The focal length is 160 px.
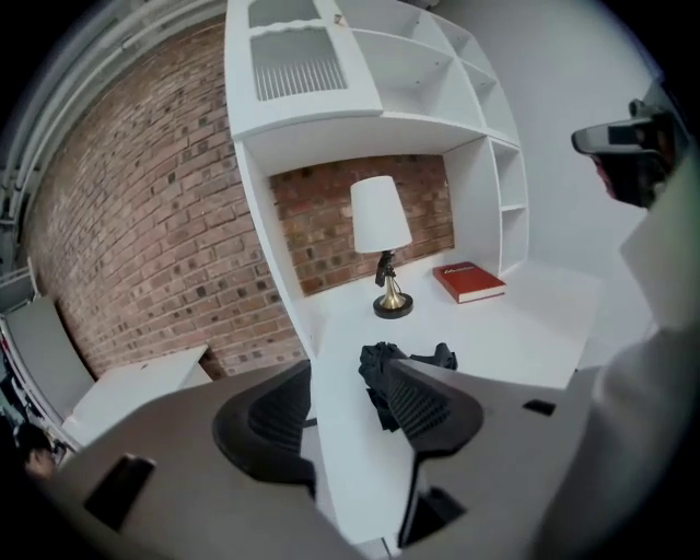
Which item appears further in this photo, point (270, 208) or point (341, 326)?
point (341, 326)

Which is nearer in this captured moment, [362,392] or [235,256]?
[362,392]

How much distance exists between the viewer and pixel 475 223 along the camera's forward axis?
543 millimetres

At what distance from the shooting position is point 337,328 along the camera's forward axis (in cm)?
49.8

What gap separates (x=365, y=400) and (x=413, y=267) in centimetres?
53.4

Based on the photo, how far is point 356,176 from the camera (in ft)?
1.890

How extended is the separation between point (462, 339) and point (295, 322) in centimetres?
38.1

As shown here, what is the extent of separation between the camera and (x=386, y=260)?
1.494ft

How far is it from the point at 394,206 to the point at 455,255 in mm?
497

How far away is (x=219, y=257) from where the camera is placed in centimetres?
53.7

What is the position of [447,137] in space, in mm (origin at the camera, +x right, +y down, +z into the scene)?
(315, -454, 385)

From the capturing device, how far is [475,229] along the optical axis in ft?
1.805

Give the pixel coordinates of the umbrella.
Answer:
(380, 369)

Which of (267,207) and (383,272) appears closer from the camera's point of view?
(267,207)

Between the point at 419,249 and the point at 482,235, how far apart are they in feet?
0.921

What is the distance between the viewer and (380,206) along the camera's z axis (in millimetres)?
370

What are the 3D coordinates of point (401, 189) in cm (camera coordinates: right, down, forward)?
(22.3, -37.9, 63.4)

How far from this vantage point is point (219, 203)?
48.4cm
